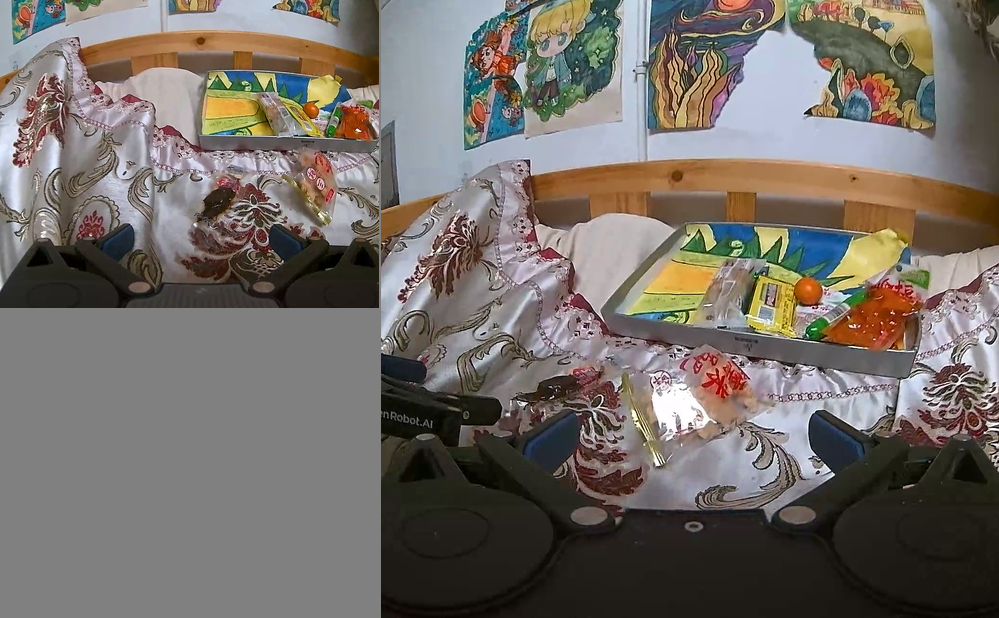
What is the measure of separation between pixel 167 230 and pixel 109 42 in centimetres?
48.6

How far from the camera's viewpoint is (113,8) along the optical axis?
46.5cm

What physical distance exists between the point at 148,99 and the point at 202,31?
0.728ft

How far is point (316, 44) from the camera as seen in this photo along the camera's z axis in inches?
17.51

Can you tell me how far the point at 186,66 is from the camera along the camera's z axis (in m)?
0.511

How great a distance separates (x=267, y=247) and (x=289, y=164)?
15.4cm

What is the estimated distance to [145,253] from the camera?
0.144 metres

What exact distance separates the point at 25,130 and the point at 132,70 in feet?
1.099

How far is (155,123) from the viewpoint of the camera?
39.0 cm

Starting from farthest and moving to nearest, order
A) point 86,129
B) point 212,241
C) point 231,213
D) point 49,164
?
point 86,129 > point 231,213 > point 212,241 > point 49,164

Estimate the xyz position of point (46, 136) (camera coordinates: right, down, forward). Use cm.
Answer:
(-16.1, -2.4, 19.9)

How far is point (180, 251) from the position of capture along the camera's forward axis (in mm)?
195

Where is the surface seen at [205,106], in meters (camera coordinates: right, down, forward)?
(0.032, -0.099, 0.433)

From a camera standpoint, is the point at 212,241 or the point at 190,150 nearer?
the point at 212,241

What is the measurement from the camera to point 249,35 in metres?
0.454

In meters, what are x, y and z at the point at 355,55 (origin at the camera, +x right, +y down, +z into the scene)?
(0.491, -0.316, 0.442)

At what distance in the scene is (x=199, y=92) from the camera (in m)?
0.464

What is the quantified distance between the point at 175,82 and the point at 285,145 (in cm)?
27.6

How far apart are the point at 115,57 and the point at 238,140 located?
15.23 inches

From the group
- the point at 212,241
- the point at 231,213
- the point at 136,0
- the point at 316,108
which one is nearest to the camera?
the point at 212,241

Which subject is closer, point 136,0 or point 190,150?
point 190,150

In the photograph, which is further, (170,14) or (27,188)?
(170,14)

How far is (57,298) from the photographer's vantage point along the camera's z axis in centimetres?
4.5
